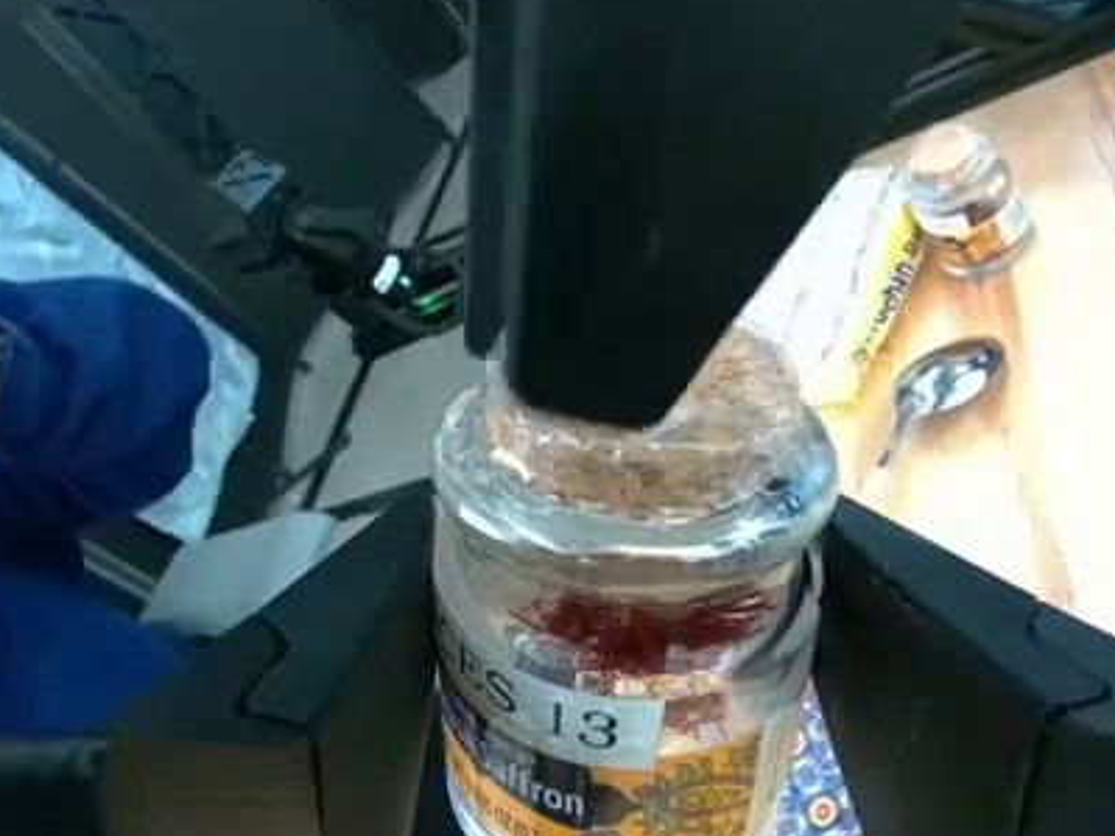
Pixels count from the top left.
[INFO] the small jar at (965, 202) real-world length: 67 millimetres
